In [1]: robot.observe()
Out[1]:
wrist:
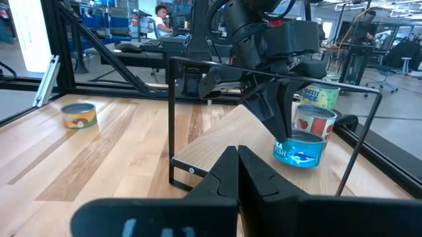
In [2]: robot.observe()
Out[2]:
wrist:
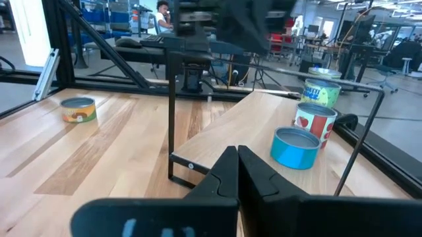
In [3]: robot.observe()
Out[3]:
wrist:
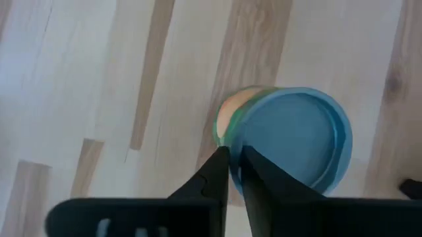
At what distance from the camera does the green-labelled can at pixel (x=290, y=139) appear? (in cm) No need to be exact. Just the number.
11

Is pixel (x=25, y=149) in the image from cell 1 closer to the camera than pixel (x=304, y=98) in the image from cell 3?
Nope

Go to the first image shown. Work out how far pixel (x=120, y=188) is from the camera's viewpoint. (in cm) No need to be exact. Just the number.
29

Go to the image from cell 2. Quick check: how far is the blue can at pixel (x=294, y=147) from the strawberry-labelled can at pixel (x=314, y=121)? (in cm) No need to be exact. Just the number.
8

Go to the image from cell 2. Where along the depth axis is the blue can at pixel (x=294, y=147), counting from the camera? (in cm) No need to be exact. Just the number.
28

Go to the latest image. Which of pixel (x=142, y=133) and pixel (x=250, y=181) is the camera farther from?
pixel (x=142, y=133)

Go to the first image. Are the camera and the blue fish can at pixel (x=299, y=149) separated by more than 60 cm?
Nope

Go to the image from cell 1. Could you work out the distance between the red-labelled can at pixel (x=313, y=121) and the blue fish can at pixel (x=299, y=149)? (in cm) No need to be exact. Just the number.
7

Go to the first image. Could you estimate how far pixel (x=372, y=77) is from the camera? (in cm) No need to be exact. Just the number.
414

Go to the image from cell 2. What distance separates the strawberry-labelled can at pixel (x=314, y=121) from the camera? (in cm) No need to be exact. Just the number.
33

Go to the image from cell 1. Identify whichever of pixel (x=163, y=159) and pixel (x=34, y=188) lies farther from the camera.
pixel (x=163, y=159)

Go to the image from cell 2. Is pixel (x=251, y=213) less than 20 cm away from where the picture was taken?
Yep

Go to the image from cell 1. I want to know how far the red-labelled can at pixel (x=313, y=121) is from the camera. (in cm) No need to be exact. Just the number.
33

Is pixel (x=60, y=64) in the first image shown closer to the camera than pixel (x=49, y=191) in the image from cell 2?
Nope

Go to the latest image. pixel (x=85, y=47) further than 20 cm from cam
Nope

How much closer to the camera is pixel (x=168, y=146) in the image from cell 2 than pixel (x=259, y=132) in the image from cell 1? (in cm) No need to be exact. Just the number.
10

